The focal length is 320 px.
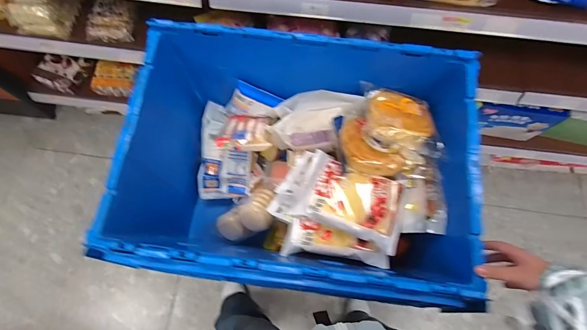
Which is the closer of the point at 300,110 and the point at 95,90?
the point at 300,110

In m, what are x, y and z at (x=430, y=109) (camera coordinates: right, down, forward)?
(0.282, -0.115, 0.652)

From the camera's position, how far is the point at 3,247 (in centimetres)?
138.5

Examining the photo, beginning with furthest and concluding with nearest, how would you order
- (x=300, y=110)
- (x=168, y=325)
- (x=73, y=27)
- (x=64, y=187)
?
(x=64, y=187), (x=168, y=325), (x=73, y=27), (x=300, y=110)

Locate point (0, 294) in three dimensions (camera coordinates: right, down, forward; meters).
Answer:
(-1.210, 0.535, 1.308)

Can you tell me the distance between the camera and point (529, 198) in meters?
1.47

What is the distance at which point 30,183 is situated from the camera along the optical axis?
1467mm

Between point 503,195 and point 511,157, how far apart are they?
18.4 centimetres

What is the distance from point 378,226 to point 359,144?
147mm

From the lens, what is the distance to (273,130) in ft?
2.37

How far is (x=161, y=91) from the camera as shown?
2.067ft

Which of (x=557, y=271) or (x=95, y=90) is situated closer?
(x=557, y=271)

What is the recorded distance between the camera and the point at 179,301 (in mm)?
1264

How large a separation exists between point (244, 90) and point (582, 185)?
5.225ft

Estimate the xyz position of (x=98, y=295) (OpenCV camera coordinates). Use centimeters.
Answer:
(-79.3, 53.0, 128.8)

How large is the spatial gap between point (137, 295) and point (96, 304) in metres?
0.16

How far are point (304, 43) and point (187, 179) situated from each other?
17.15 inches

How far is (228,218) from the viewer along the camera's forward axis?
71.8cm

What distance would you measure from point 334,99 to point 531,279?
17.35 inches

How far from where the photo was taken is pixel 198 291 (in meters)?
1.25

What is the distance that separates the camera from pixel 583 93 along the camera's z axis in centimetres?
97.4

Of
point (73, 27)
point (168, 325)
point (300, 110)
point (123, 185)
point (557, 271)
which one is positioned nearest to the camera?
point (557, 271)
